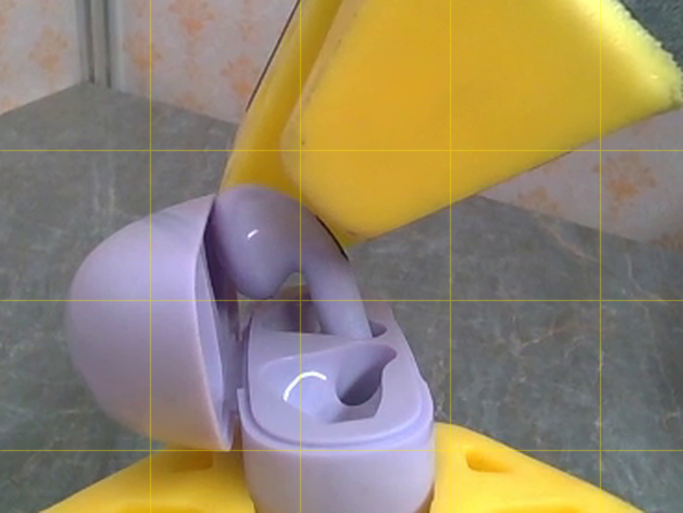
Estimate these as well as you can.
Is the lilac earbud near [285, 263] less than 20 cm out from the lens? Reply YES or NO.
YES.
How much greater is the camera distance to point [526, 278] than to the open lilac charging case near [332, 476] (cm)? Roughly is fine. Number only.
53
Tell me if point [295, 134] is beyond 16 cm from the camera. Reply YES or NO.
NO.
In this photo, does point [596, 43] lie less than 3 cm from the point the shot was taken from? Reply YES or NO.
NO.
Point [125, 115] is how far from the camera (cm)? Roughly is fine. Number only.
78
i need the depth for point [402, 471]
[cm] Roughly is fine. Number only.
7
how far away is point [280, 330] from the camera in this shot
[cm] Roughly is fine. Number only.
9
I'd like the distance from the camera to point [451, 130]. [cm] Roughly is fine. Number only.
7
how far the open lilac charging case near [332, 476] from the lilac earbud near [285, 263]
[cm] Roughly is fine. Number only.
3
